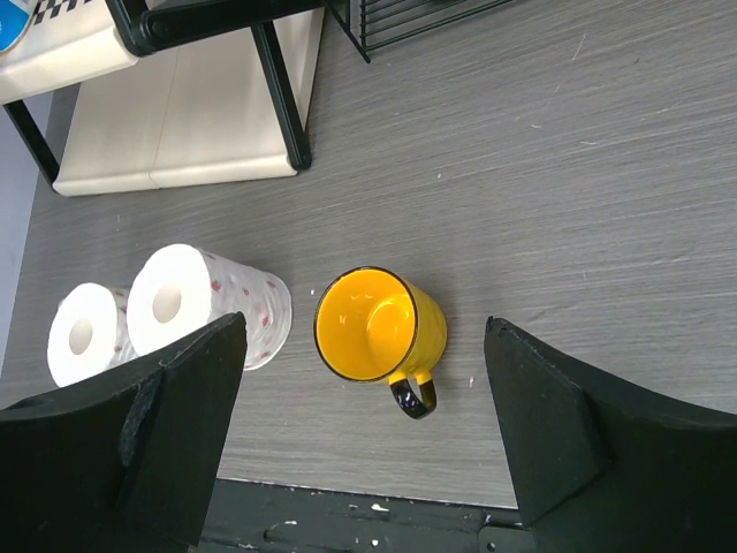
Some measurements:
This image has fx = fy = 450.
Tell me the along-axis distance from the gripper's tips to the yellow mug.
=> 0.146 meters
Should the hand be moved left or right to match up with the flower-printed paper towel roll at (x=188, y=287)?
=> left
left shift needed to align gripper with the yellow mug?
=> no
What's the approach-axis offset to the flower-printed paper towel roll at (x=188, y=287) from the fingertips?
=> 0.158 meters
